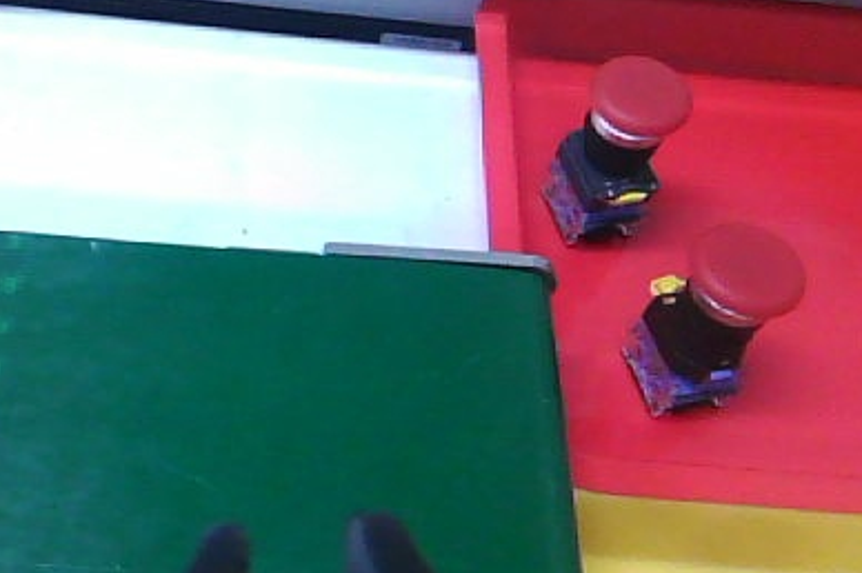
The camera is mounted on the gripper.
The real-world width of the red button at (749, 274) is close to 37mm.
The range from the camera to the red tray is 511mm.
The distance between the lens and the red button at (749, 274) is 364mm.
